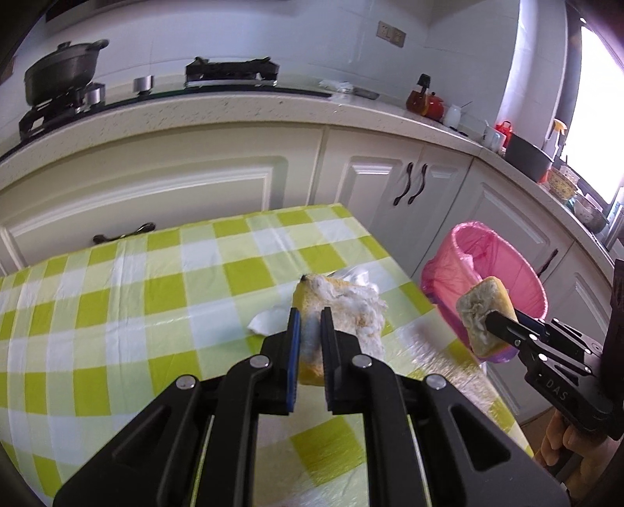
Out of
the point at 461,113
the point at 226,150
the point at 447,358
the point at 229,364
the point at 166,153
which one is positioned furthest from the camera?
the point at 461,113

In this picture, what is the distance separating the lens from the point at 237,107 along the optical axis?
26.8 cm

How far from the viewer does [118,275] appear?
257 mm

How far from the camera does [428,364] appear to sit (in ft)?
0.81

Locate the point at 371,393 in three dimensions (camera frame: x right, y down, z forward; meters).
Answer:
(0.018, 0.040, 0.061)

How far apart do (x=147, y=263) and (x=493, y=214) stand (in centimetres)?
91.7

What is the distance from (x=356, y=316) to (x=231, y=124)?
0.32 meters

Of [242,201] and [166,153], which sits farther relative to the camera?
[242,201]

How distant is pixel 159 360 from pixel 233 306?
109mm

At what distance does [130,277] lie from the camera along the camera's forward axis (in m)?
0.26

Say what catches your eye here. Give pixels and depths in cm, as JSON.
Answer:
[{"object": "green-checked tablecloth", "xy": [117, 296], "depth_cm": 23.4}, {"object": "yellow sponge", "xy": [339, 312], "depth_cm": 13.2}]

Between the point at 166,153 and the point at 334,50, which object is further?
the point at 334,50

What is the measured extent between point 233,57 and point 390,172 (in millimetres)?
685

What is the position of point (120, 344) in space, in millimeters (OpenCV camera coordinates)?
(-212, 98, 194)

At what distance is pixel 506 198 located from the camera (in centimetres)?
56.6

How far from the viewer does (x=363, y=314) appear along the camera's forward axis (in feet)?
0.43

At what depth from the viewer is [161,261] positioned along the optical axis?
292mm

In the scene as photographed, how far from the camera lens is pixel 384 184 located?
0.55m
